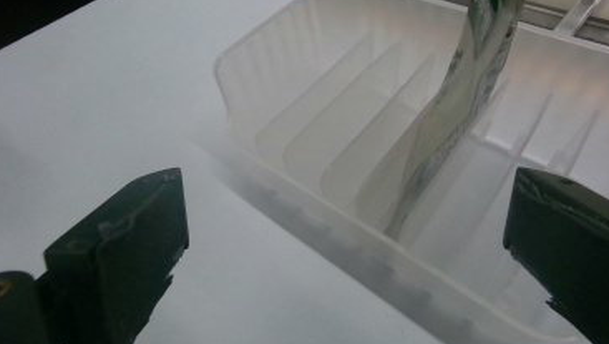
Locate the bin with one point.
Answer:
(312,70)

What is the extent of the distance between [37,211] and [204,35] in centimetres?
23.4

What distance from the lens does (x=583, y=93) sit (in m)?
0.201

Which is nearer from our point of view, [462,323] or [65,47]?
[462,323]

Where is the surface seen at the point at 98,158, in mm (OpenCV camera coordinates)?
(-175, -11, 311)

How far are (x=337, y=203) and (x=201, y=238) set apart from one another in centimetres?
10.1

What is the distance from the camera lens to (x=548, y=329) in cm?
19.4

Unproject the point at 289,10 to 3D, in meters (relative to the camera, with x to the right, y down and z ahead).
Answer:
(-0.010, -0.112, 0.248)

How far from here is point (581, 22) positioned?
3.931 ft

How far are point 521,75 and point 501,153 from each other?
0.209 feet

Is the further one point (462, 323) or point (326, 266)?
point (326, 266)

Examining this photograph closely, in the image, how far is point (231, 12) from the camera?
0.418 m

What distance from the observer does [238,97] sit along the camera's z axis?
0.789ft

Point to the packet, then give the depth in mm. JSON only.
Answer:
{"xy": [462, 105], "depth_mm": 156}

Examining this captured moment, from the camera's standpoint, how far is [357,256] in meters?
0.233

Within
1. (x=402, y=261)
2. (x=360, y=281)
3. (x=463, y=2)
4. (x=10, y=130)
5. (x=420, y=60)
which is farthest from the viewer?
(x=463, y=2)

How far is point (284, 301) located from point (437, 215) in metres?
0.116

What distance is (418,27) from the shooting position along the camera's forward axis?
24.8 cm

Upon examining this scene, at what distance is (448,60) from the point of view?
24.8 centimetres
